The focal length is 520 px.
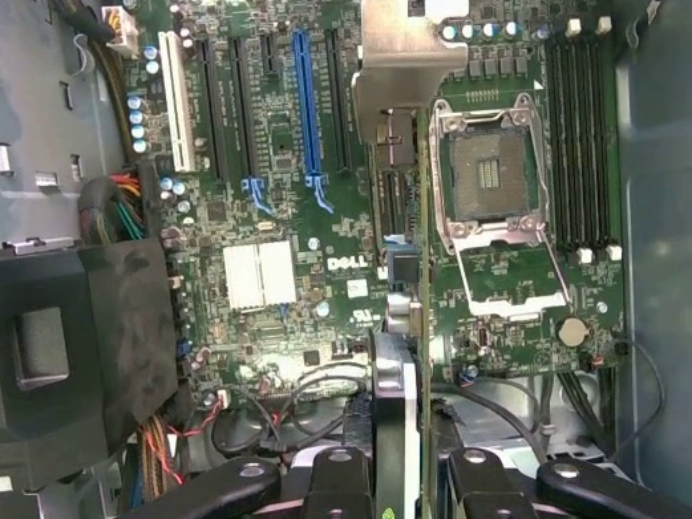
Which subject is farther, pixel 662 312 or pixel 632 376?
pixel 632 376

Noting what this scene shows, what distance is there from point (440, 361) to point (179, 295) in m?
0.183

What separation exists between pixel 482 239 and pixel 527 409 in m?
0.137

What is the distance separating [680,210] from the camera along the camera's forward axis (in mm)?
286

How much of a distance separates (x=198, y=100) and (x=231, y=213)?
75mm

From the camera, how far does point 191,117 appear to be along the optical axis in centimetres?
34.2

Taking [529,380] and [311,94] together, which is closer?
[311,94]

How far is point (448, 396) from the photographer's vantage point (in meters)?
0.367

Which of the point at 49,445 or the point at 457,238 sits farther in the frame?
the point at 457,238

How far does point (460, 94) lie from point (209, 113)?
164 millimetres

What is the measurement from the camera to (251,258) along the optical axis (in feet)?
1.147

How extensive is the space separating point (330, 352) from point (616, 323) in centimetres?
20.3

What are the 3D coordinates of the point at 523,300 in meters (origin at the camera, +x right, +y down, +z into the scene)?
(0.123, 0.028, 0.355)

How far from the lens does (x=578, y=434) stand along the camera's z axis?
384mm

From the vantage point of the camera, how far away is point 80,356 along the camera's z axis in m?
0.237

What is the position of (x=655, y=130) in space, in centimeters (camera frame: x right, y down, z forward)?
(18.8, -7.8, 30.6)

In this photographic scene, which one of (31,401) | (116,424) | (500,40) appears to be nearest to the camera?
(31,401)

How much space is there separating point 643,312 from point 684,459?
0.302 ft

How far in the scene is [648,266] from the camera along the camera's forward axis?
12.74 inches

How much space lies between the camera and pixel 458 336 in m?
0.358

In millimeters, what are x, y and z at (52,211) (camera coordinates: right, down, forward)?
(-143, -23, 261)

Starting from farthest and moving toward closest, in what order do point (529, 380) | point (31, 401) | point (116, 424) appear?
point (529, 380), point (116, 424), point (31, 401)

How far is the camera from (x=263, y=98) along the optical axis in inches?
13.46
